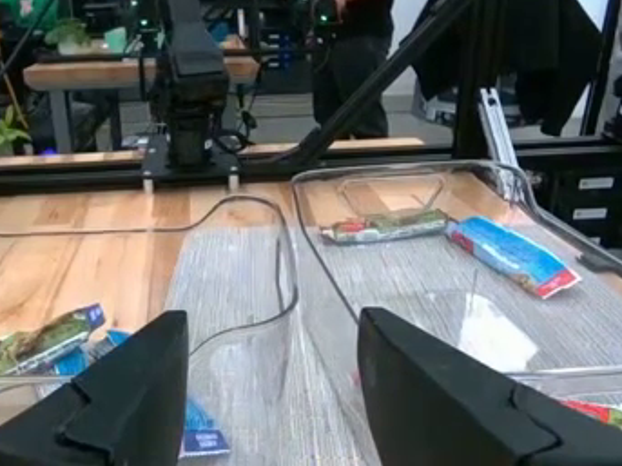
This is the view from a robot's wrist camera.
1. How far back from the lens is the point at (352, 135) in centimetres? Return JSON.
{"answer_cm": 93}
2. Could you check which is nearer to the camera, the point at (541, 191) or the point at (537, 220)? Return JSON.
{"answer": "point at (537, 220)"}
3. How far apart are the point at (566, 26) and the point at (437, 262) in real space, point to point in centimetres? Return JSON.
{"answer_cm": 256}
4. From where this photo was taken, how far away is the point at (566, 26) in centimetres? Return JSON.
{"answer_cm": 273}
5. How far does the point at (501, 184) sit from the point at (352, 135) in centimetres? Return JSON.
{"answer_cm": 26}
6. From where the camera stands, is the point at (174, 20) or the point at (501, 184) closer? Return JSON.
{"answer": "point at (174, 20)"}
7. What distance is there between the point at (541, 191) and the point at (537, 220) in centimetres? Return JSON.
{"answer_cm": 20}
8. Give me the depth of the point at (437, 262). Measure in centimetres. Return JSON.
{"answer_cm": 56}
